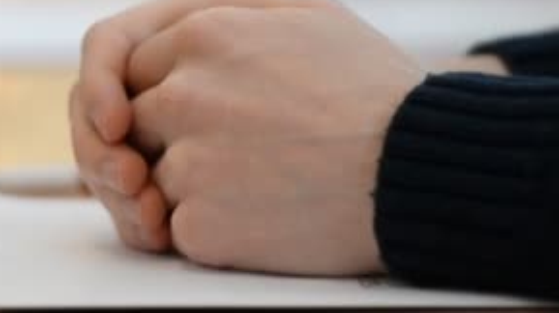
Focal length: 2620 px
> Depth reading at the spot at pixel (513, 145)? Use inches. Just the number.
29.7
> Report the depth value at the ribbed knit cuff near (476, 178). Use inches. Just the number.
29.7
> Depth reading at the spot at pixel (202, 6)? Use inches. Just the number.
32.3
